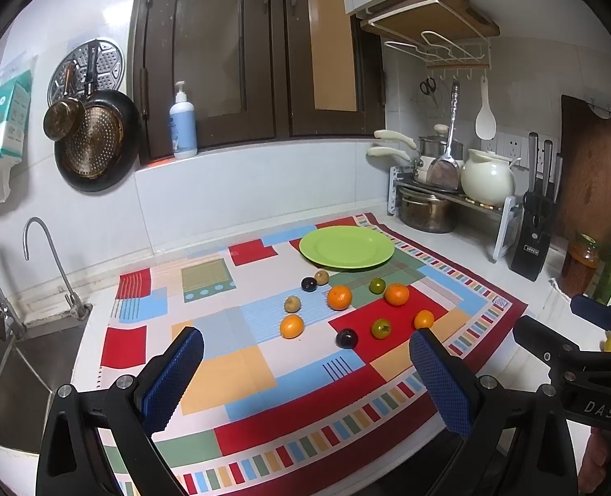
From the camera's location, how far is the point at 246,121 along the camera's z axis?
0.589 meters

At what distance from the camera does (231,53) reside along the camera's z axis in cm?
49.8

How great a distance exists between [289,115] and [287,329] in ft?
1.864

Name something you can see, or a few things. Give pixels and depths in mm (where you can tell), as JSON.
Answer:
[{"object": "sink", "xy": [7, 373]}, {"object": "mat", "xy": [236, 373], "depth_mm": 292}, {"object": "tap", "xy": [55, 258]}]

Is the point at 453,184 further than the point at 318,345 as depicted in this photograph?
Yes

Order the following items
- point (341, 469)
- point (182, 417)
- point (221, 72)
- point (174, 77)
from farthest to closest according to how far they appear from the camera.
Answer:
point (221, 72)
point (174, 77)
point (182, 417)
point (341, 469)

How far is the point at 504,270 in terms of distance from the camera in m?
0.470

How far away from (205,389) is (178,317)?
0.564 feet

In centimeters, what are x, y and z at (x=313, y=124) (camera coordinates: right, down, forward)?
(2.2, -36.2, 67.1)

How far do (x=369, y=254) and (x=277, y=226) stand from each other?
247 millimetres

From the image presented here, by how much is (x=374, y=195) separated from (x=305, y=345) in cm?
59.2

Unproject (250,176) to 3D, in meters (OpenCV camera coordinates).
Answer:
(-0.135, -0.177, 0.588)

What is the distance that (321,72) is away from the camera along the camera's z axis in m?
0.624

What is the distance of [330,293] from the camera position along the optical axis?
401 mm

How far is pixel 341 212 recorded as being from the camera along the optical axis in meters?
0.735

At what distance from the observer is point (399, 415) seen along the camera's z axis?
222 mm

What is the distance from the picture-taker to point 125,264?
0.499m

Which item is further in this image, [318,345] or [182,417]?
[318,345]
